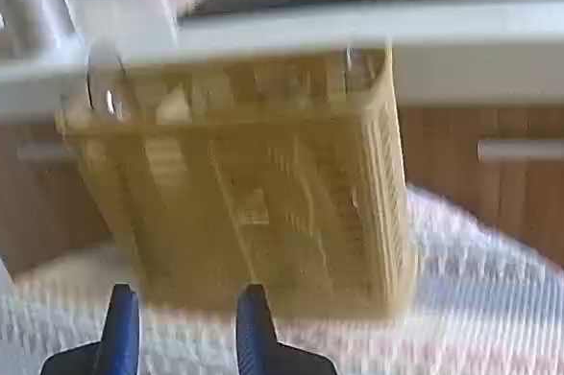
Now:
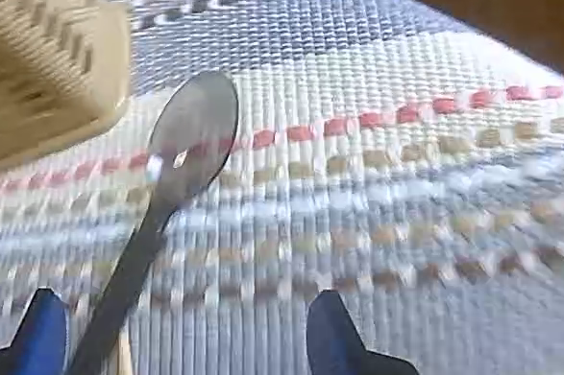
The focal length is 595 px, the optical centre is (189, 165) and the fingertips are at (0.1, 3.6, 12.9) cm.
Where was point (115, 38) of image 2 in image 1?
[412, 268]
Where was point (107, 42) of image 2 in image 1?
[409, 269]
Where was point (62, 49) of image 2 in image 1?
[396, 262]
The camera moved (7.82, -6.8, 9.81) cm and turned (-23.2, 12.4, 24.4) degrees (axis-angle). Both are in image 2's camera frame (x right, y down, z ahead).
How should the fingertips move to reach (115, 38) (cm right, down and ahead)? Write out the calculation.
In image 1: (412, 268)
Lens distortion: too large to triangulate
Depth by eye ≈ 23.5 cm
Right of the camera = (x − centre x) × depth ÷ focal length = (115 − 189) × 23.5 ÷ 595 = -2.9 cm
Down from the camera = (y − centre y) × depth ÷ focal length = (38 − 165) × 23.5 ÷ 595 = -5.0 cm
Offset = (right, down, depth) − fingertips = (-2.9, -5.0, 23.5) − (0.1, 3.6, 12.9) = (-3.0, -8.6, 10.6) cm
Between the fingers? no
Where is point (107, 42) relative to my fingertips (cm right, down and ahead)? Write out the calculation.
In image 1: (409, 269)
Lens distortion: too large to triangulate
Depth by eye ≈ 22.7 cm
Right of the camera = (x − centre x) × depth ÷ focal length = (107 − 189) × 22.7 ÷ 595 = -3.1 cm
Down from the camera = (y − centre y) × depth ÷ focal length = (42 − 165) × 22.7 ÷ 595 = -4.7 cm
Offset = (right, down, depth) − fingertips = (-3.1, -4.7, 22.7) − (0.1, 3.6, 12.9) = (-3.2, -8.3, 9.8) cm
Between the fingers? no
